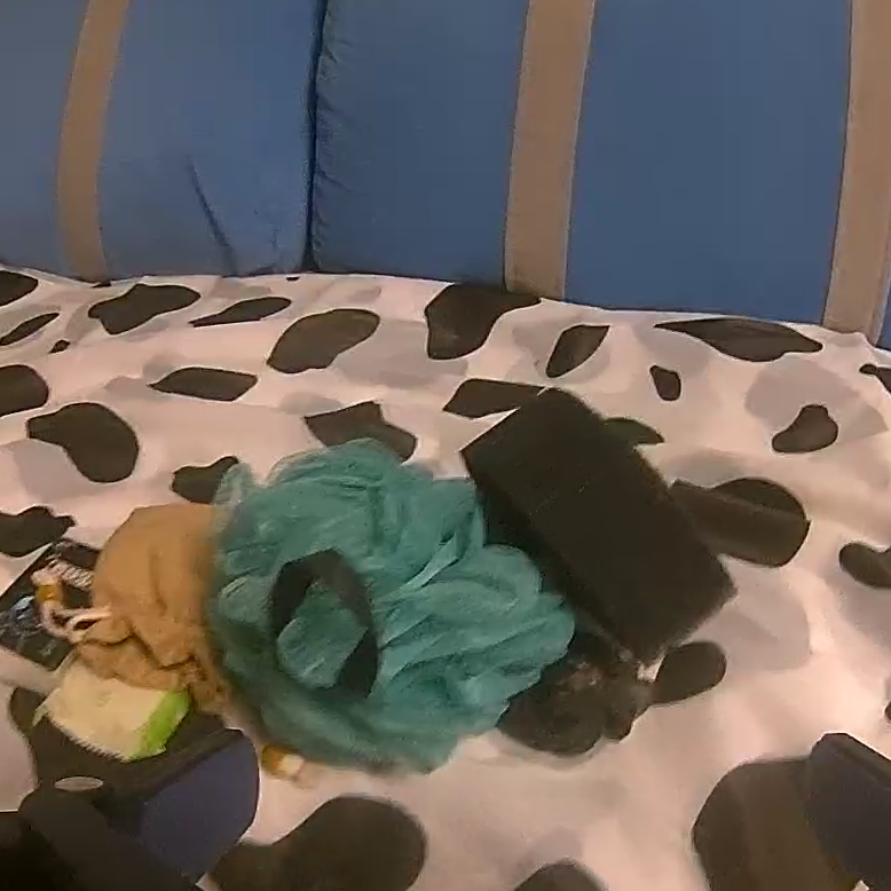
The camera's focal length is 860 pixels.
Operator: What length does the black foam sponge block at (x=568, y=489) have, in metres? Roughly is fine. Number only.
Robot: 0.09
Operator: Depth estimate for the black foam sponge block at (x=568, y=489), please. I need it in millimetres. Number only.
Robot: 274
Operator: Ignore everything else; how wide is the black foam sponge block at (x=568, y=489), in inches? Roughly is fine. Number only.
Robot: 2
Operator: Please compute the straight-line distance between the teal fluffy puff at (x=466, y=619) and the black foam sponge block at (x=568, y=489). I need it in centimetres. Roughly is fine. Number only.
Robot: 5
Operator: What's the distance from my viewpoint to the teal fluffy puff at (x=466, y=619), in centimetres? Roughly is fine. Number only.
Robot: 25
